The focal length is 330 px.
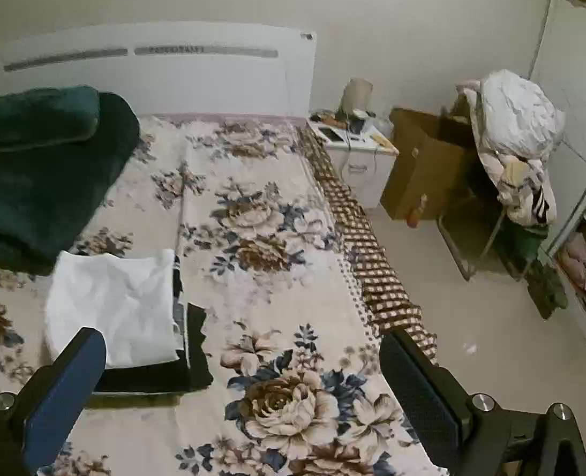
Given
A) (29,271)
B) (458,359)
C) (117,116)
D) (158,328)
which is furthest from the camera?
(458,359)

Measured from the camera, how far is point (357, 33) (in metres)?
1.423

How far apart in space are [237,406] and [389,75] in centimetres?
175.2

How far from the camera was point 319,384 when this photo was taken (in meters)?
0.600

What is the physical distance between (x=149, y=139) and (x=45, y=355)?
0.921m

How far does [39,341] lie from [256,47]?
1.423 meters

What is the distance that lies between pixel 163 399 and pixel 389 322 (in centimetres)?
52.6

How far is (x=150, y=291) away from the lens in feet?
1.525

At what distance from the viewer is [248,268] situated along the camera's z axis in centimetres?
78.6

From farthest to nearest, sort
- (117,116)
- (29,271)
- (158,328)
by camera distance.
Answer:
(117,116), (29,271), (158,328)

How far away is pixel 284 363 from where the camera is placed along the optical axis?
620 millimetres

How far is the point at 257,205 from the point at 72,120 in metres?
0.623

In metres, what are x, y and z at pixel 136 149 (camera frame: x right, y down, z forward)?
(-0.566, -0.330, 1.080)

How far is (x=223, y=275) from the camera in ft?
2.476

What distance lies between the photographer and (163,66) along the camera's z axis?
1252mm

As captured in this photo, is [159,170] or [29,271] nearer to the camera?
[29,271]

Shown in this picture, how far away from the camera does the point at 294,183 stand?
3.597 feet

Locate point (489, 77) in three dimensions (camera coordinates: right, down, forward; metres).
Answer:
(1.063, -0.809, 1.340)

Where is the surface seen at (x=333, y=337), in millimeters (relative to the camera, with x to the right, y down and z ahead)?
(93, 213, 687)

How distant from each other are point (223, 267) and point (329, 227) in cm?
34.5

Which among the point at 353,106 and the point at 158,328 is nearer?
the point at 158,328

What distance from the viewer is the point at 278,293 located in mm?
746

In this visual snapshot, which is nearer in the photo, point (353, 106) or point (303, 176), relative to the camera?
point (303, 176)
